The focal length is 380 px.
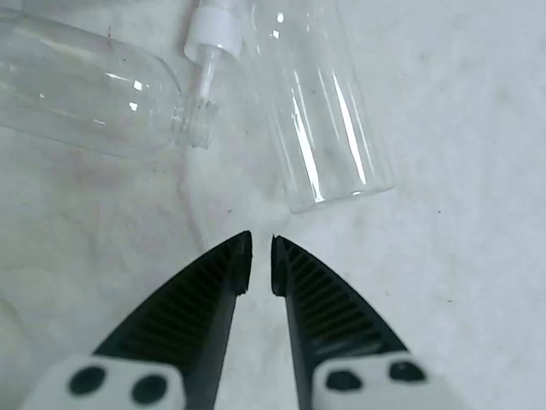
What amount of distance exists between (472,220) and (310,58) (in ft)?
0.373

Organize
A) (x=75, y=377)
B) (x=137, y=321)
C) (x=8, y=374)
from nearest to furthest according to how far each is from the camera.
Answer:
(x=75, y=377) < (x=137, y=321) < (x=8, y=374)

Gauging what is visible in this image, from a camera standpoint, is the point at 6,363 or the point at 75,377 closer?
the point at 75,377

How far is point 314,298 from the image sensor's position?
0.107m

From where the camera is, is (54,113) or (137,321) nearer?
(137,321)

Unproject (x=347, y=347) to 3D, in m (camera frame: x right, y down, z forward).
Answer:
(0.015, 0.033, 0.088)

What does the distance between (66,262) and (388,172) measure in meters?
0.156

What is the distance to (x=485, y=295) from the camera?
0.189 m

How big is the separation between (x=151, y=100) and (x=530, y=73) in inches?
7.71

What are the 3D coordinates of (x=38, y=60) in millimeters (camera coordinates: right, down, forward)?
(-107, -64, 170)

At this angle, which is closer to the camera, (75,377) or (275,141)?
(75,377)

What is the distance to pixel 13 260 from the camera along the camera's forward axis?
0.561ft

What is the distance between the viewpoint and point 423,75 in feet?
0.646

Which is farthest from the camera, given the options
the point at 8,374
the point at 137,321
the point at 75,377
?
the point at 8,374

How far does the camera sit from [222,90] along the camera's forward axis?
18.7 cm

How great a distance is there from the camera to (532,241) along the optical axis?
193 millimetres

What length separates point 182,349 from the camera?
0.086 meters

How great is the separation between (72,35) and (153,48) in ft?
0.124

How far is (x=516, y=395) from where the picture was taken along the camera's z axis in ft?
0.610

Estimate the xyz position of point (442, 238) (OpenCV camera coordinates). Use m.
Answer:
(0.079, 0.017, 0.190)

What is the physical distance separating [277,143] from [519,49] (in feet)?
0.461

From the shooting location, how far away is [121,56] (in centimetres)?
18.4

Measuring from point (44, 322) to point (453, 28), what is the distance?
0.245 meters
